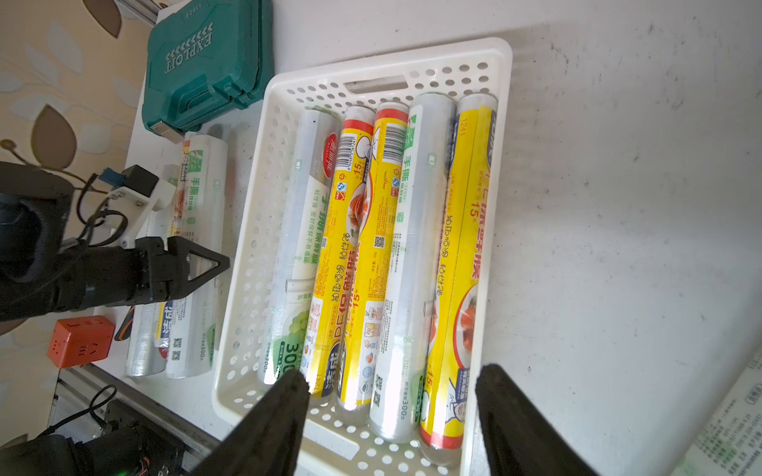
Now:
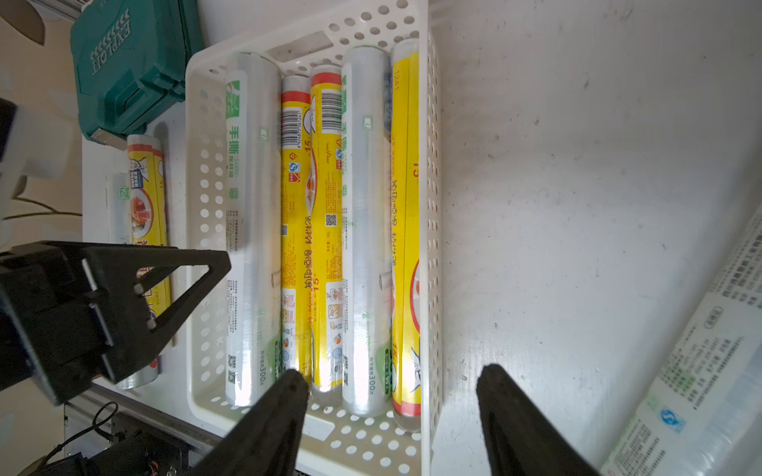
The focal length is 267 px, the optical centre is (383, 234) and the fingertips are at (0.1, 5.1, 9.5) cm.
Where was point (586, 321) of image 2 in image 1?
[622, 378]
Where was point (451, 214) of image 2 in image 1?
[494, 255]
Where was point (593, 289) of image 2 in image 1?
[630, 348]
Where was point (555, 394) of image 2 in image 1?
[584, 447]
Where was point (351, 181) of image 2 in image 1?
[408, 210]
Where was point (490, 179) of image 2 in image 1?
[536, 228]
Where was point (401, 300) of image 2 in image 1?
[443, 330]
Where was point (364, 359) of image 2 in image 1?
[398, 383]
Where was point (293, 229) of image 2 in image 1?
[331, 243]
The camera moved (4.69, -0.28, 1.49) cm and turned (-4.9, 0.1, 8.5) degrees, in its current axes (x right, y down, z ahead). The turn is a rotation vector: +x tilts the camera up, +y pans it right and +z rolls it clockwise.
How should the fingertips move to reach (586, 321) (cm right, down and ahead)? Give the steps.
Match in image 1: (622, 378)
Lens distortion: small
Without the rotation = (622, 378) rotated by (4.9, -0.1, -8.5) degrees = (629, 315)
Parallax in x = 629 - 586 = 43 px
Pixels from centre = 629 - 383 = 246 px
Depth = (focal length * move right - pixels from centre * move ahead) / parallax = (267 * 4.69 - 246 * 1.49) / 43 = (1252.23 - 366.54) / 43 = 885.69 / 43 = 20.6 cm
Right of the camera: about 15.7 cm
Down from the camera: about 6.3 cm
Offset = (right, down, depth) - fingertips = (15.7, 6.3, 20.6) - (0.1, 5.1, 9.5) = (15.6, 1.2, 11.1) cm
Between the fingers? no
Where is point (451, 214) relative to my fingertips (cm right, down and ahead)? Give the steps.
Match in image 1: (494, 255)
Lens distortion: small
Without the rotation = (494, 255) rotated by (4.9, -0.1, -8.5) degrees = (494, 216)
Parallax in x = 494 - 451 = 43 px
Pixels from centre = 494 - 383 = 111 px
Depth = (focal length * move right - pixels from centre * move ahead) / parallax = (267 * 4.69 - 111 * 1.49) / 43 = (1252.23 - 165.39) / 43 = 1086.84 / 43 = 25.3 cm
Right of the camera: about 6.5 cm
Down from the camera: about -1.7 cm
Offset = (right, down, depth) - fingertips = (6.5, -1.7, 25.3) - (0.1, 5.1, 9.5) = (6.4, -6.8, 15.8) cm
Between the fingers? no
